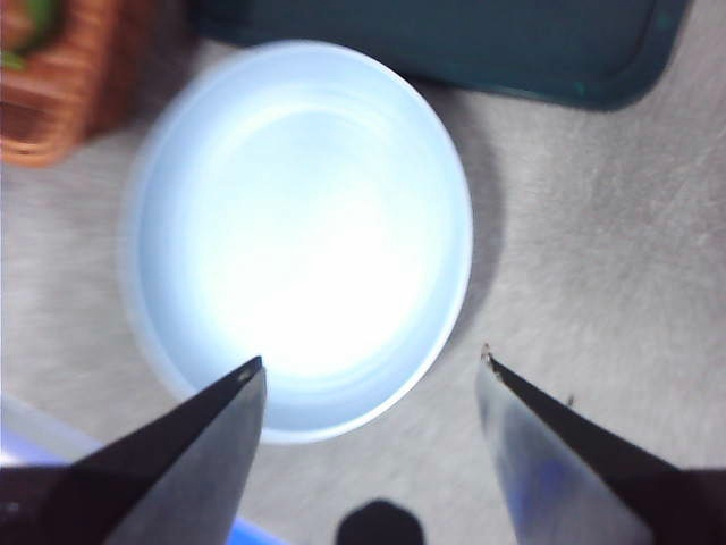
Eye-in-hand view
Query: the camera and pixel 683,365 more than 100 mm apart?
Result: Yep
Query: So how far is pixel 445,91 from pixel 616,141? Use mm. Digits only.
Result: 83
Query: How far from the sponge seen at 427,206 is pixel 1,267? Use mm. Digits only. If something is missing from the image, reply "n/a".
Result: n/a
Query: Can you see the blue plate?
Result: Yep
